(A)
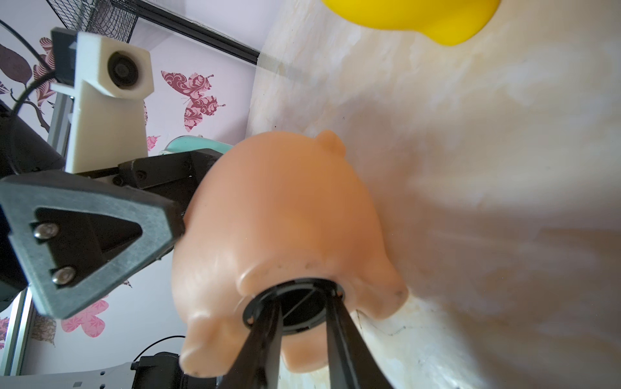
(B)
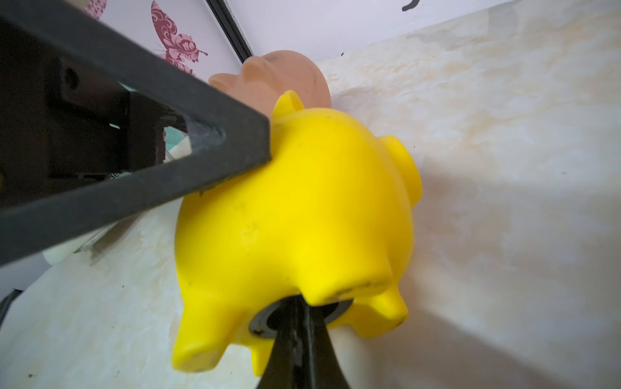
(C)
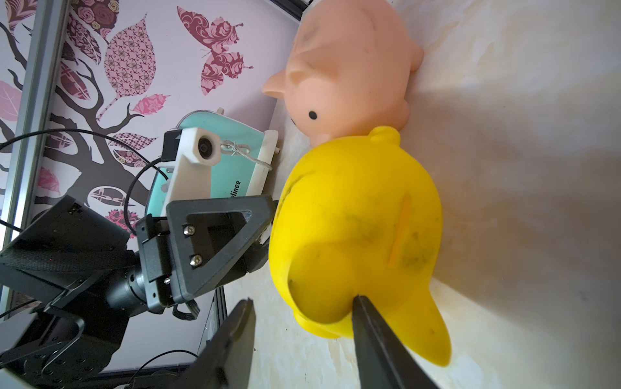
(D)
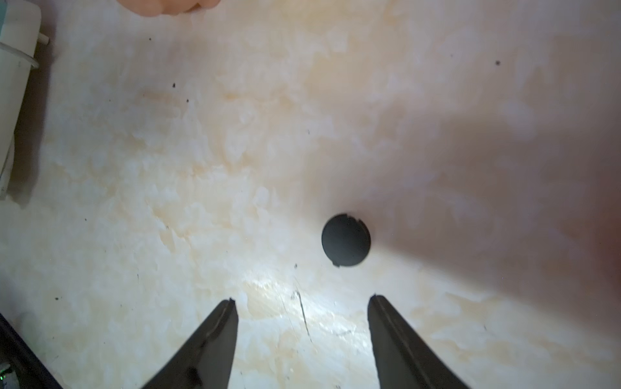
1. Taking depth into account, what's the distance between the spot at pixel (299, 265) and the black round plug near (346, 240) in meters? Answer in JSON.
{"value_m": 0.043}
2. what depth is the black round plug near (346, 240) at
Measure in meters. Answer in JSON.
{"value_m": 0.160}
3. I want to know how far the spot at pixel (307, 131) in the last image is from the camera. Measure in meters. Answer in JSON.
{"value_m": 0.177}
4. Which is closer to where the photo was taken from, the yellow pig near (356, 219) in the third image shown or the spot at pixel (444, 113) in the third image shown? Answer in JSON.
{"value": "yellow pig near (356, 219) in the third image shown"}
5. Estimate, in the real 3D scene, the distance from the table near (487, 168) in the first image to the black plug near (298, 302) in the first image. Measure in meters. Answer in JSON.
{"value_m": 0.091}
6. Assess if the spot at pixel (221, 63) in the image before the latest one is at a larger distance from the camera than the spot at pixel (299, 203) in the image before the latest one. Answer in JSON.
{"value": true}
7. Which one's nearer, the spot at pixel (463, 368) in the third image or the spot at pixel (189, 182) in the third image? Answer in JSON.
{"value": "spot at pixel (463, 368) in the third image"}
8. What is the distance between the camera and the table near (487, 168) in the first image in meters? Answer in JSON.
{"value_m": 0.086}
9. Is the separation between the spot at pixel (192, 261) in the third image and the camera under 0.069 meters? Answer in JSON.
{"value": false}
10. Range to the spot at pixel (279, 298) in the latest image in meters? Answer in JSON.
{"value_m": 0.177}
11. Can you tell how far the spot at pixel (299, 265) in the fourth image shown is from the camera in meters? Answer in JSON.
{"value_m": 0.173}
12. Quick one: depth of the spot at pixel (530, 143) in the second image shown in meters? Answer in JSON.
{"value_m": 0.144}
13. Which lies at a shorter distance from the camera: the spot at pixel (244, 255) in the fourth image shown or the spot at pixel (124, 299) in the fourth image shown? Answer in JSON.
{"value": "spot at pixel (244, 255) in the fourth image shown"}
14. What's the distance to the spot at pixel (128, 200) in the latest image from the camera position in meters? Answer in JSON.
{"value_m": 0.240}
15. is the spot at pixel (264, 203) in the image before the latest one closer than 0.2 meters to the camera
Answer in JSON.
{"value": true}
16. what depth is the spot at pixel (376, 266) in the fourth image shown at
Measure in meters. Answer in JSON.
{"value_m": 0.155}
